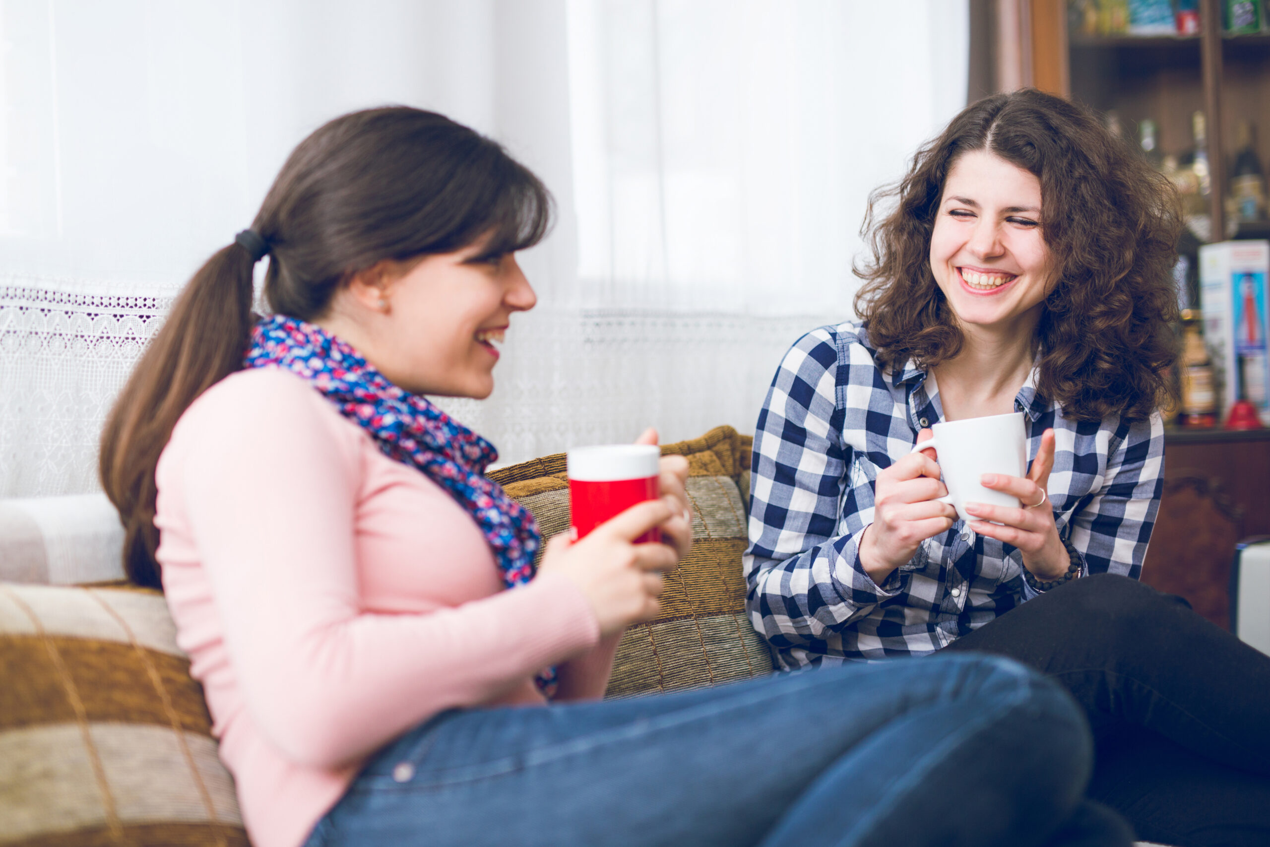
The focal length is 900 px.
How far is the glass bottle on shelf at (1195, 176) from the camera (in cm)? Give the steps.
Edges: (1194, 113), (1204, 241)
Real size ≈ 33.1 cm
Size in the image = sqrt((1204 - 1194)^2 + (241 - 113)^2) = 128 px
Depth = focal length * real size / size in the image = 900 * 33.1 / 128 = 232.7 cm
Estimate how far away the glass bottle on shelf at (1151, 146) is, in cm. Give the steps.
Edges: (1147, 118), (1155, 167)
Real size ≈ 13.1 cm
Size in the image = sqrt((1155 - 1147)^2 + (167 - 118)^2) = 50 px
Depth = focal length * real size / size in the image = 900 * 13.1 / 50 = 235.8 cm
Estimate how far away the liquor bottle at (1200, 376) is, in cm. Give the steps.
Edges: (1196, 309), (1199, 427)
Real size ≈ 28.4 cm
Size in the image = sqrt((1199 - 1196)^2 + (427 - 309)^2) = 118 px
Depth = focal length * real size / size in the image = 900 * 28.4 / 118 = 216.6 cm
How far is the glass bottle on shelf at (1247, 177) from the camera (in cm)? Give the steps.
Edges: (1248, 123), (1247, 222)
Real size ≈ 26.0 cm
Size in the image = sqrt((1248 - 1247)^2 + (222 - 123)^2) = 99 px
Depth = focal length * real size / size in the image = 900 * 26.0 / 99 = 236.4 cm
